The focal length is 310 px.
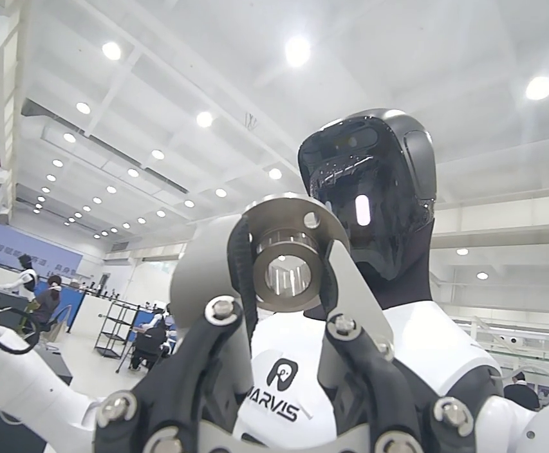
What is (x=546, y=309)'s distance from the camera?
5.72m

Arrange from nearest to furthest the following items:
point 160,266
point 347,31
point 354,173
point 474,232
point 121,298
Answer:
point 354,173, point 347,31, point 474,232, point 121,298, point 160,266

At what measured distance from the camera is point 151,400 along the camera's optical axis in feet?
0.23

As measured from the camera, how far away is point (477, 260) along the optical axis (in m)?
6.11

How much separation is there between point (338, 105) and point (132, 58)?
3.28 metres

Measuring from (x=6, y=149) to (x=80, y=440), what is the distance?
8.19m

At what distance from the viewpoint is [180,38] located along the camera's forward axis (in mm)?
4550

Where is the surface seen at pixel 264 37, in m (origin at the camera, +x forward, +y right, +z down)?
(4.332, -0.141, -2.581)

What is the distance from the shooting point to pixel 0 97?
5307 mm

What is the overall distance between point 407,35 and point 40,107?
6.92 meters

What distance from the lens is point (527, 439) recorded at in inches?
7.97

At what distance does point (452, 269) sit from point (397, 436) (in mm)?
7850

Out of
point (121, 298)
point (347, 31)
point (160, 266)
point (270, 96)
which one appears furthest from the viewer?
point (160, 266)

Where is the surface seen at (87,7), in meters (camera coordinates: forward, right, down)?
(4.317, -2.587, -3.037)

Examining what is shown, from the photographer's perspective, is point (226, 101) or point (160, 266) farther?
point (160, 266)

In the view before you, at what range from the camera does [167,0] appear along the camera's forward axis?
4206 mm

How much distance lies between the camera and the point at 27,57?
5.25 m

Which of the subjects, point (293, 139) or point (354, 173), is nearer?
point (354, 173)

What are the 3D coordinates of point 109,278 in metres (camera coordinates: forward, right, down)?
(6.899, -3.728, 1.166)

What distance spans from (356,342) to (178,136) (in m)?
6.57

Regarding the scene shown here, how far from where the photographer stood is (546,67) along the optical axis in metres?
3.52

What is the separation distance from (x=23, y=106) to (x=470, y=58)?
26.150 feet

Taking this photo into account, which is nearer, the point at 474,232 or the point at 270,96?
the point at 270,96
